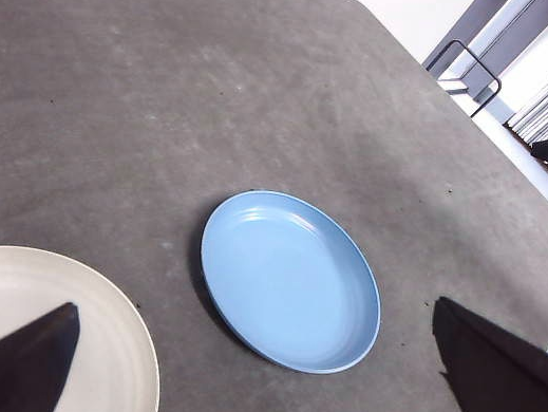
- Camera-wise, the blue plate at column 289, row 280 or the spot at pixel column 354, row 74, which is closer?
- the blue plate at column 289, row 280
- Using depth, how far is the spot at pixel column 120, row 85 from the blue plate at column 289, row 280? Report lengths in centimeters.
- 30.1 centimeters
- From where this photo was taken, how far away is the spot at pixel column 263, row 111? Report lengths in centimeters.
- 66.8 centimeters
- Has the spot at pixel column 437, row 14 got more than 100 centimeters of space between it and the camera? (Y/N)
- Y
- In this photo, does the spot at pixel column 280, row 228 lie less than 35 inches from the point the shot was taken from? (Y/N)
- Y
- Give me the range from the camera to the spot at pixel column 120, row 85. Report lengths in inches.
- 21.9 inches
